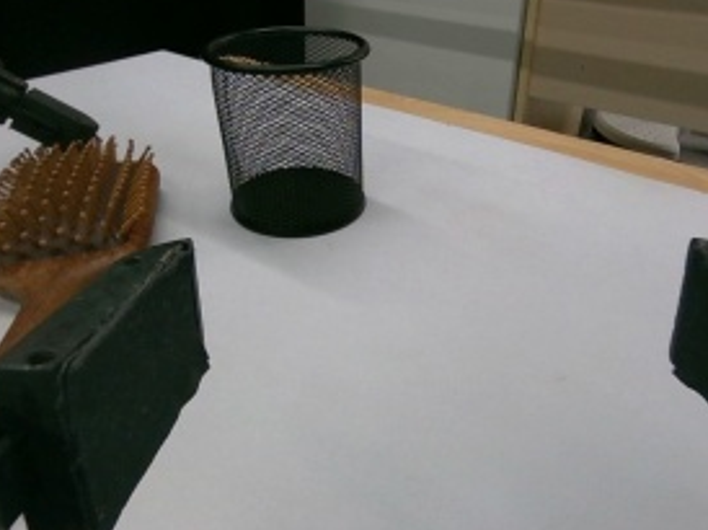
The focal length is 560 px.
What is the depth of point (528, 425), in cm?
20.9
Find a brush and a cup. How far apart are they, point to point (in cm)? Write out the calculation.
Brush: at (68, 213), depth ≈ 27.7 cm
Cup: at (290, 135), depth ≈ 29.1 cm
Offset in the image plane ≈ 11.5 cm
Depth offset = 29.1 - 27.7 = 1.4 cm
Total distance = sqrt(offset in the image plane^2 + depth offset^2) = sqrt(11.5^2 + 1.4^2) = 11.6 cm
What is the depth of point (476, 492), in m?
0.185
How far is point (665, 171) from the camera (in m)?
0.452
